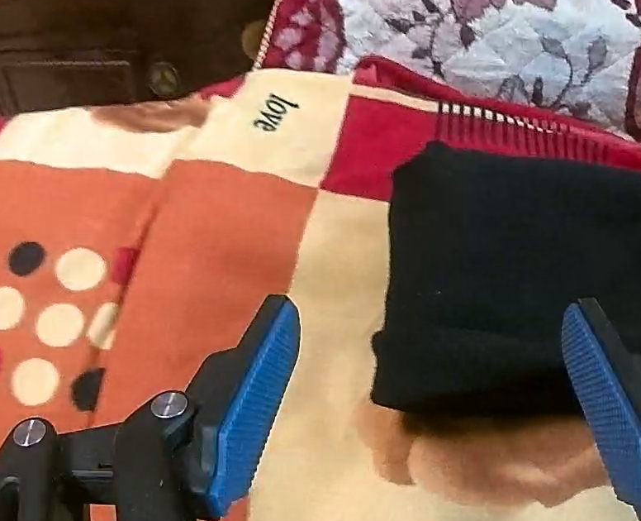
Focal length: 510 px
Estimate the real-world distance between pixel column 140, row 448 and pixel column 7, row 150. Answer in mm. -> I get 420 mm.
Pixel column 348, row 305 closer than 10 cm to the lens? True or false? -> False
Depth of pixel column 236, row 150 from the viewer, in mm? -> Close to 356 mm.
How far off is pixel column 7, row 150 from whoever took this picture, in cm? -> 38.8 cm or so.
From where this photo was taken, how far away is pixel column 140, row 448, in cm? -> Around 7.7 cm.
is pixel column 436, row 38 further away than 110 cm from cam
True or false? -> False
